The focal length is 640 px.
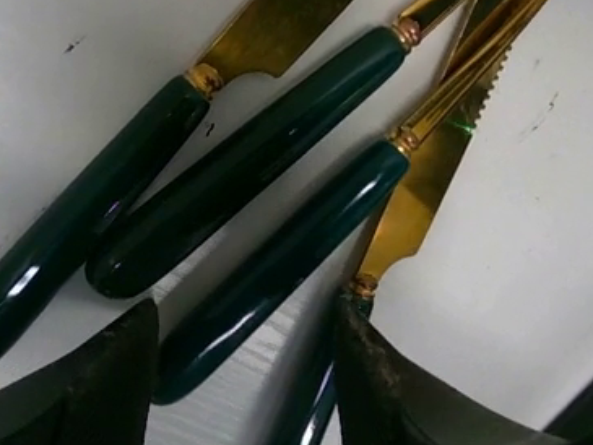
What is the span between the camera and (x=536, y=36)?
0.150 meters

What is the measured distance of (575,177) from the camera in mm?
172

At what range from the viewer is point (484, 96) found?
15.1 cm

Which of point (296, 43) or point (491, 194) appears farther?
point (491, 194)

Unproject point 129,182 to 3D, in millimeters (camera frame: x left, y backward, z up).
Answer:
(34, -130, 8)

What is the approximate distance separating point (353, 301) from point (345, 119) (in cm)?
4.3

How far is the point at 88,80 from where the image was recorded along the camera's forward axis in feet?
0.410

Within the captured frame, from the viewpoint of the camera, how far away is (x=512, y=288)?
7.19 inches

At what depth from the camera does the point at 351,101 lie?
13.8 cm

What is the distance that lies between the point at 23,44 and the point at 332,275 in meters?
0.088

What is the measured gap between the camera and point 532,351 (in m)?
0.197

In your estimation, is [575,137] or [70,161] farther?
[575,137]

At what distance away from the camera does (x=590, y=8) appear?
151 mm

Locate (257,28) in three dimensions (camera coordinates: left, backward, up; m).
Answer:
(0.008, -0.129, 0.039)

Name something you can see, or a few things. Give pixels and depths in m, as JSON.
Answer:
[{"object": "utensils", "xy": [285, 250], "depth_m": 0.148}]

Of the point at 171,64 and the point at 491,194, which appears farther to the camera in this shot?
the point at 491,194

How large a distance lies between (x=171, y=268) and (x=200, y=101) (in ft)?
0.125
